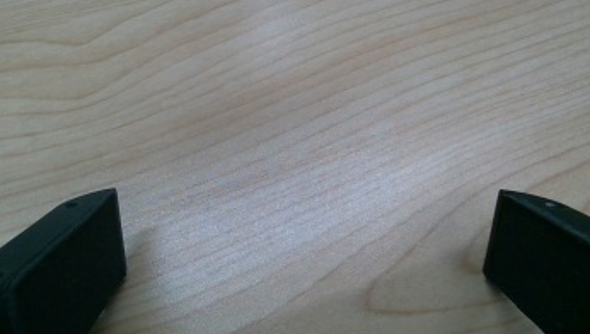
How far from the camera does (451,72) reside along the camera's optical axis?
5.11 inches

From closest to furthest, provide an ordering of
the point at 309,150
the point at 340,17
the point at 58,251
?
1. the point at 58,251
2. the point at 309,150
3. the point at 340,17

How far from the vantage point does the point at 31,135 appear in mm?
108

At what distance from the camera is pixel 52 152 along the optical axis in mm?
106

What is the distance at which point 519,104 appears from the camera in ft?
0.41

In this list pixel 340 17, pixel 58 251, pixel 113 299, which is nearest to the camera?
pixel 58 251

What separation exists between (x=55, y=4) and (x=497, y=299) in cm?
17.6

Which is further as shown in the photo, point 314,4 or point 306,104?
point 314,4

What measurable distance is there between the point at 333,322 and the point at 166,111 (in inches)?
3.12

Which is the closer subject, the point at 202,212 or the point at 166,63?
the point at 202,212

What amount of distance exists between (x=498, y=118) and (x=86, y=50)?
0.14 m

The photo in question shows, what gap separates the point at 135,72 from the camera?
0.401ft

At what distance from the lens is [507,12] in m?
0.15

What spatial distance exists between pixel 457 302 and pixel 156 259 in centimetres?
7.7

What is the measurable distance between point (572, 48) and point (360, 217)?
10.4 cm

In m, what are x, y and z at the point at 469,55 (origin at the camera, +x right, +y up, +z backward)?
(0.061, 0.039, -0.134)

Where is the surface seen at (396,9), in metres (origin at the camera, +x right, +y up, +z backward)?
(0.038, 0.059, -0.144)

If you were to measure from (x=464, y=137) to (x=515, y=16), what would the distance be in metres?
0.06

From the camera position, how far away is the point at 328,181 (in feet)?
0.35

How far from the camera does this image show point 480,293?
0.10m

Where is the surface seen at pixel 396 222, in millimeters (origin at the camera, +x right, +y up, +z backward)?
(27, -15, -102)

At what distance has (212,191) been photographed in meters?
0.10
